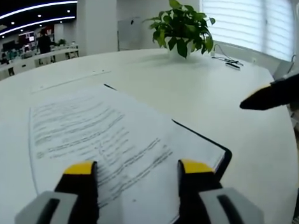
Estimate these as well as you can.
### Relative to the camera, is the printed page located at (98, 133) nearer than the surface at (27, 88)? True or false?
true

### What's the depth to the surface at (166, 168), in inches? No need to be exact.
5 inches

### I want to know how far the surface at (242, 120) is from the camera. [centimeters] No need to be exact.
21 centimeters

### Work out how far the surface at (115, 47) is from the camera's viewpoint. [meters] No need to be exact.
2.68 meters

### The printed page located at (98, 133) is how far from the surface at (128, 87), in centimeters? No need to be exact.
18 centimeters

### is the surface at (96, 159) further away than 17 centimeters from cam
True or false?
false

